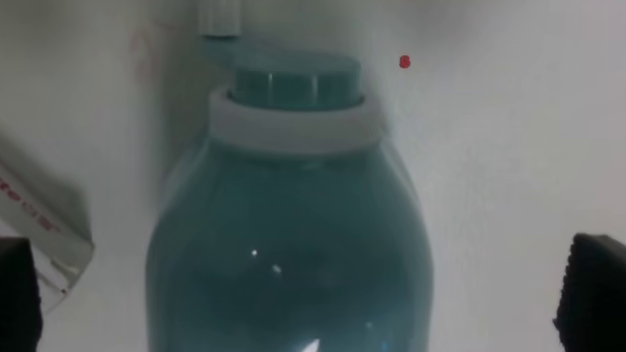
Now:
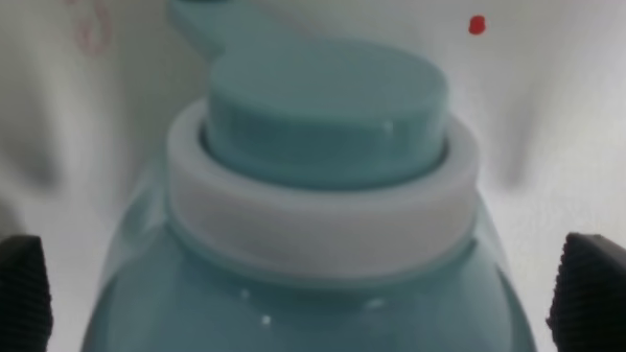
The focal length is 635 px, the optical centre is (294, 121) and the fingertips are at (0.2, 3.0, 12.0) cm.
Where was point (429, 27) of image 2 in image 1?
[372, 63]
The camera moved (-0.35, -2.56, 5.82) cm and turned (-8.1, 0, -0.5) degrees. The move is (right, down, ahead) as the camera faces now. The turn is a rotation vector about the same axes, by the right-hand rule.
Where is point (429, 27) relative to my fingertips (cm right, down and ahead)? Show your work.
In image 1: (372, 63)
Lens distortion: small
Without the rotation = (372, 63) rotated by (8.1, 0, 0.5) degrees = (375, -29)
Disparity in y = -29 - 27 = -56 px
Pixels from centre = -29 - 121 = -150 px
Depth = (focal length · move down - pixels from centre · move ahead) / disparity = (635 · (-2.56) - (-150) · 5.82) / (-56) = (-1625.6 - (-873)) / (-56) = -752.6 / (-56) = 13.4 cm
Right of the camera = (x - centre x) · depth / focal length = (429 - 294) · 13.4 / 635 = 2.8 cm
Down from the camera = (y - centre y) · depth / focal length = (27 - 121) · 13.4 / 635 = -2.0 cm
Offset = (right, down, depth) - fingertips = (2.8, -2.0, 13.4) - (0.2, 3.0, 12.0) = (2.6, -5.0, 1.4) cm
Is that point where the fingertips would close? no
